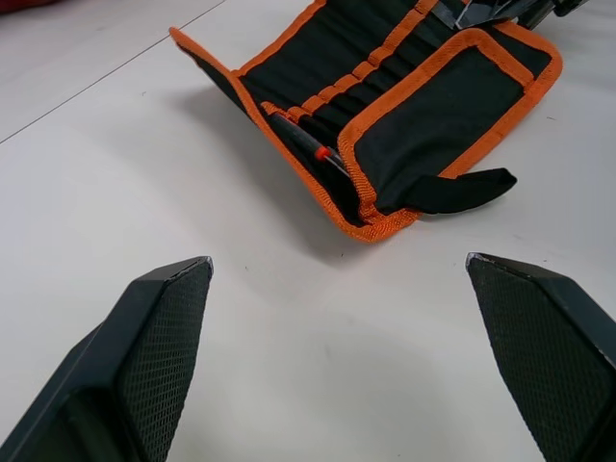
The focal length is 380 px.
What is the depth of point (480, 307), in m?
0.097
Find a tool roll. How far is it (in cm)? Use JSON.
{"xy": [409, 96], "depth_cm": 21.3}
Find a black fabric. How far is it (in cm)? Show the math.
Position in the image: (448, 115)
Opposite edges: (407, 99), (457, 156)
Span in pixels = sqrt((457 - 407)^2 + (156 - 99)^2) = 76 px
Actual span ≈ 4.2 cm
Depth = focal length * actual span / span in pixels = 380 * 4.2 / 76 = 21.0 cm
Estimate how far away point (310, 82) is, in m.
0.238
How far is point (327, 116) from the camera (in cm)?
21.8
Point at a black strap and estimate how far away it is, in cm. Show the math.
Position in the image: (433, 194)
Opposite edges: (408, 197), (510, 187)
Span in pixels = sqrt((510 - 408)^2 + (197 - 187)^2) = 102 px
Actual span ≈ 5.2 cm
Depth = focal length * actual span / span in pixels = 380 * 5.2 / 102 = 19.4 cm
